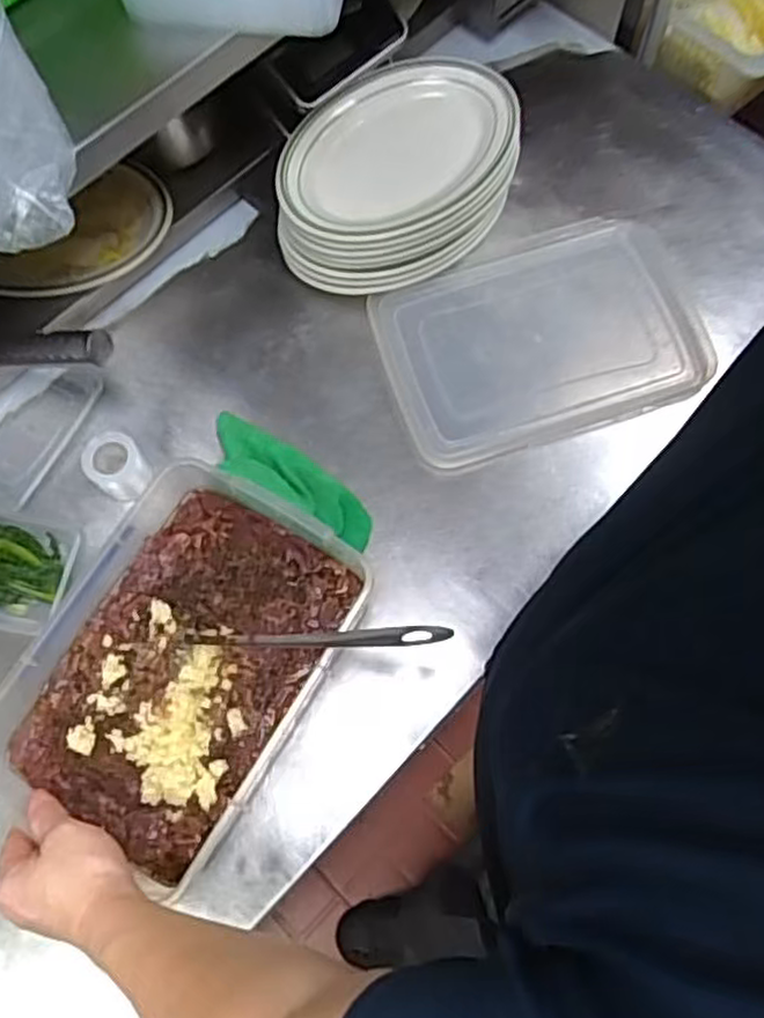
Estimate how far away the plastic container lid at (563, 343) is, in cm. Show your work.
Opposite edges: (392, 392), (687, 293)
Real size ~ 31.8 cm
Apparent size = sqrt((687 - 392)**2 + (392 - 293)**2) = 311 px
Focal length ~ 800 px
Distance = focal length * real size / apparent size = 800 * 31.8 / 311 = 81.8 cm
